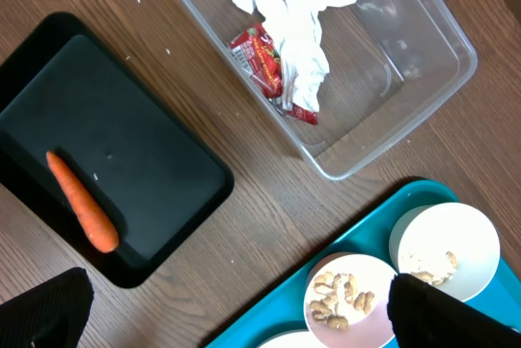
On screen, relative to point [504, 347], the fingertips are higher.
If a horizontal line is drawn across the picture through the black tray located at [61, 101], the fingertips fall below it.
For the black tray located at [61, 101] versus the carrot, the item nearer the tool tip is the carrot.
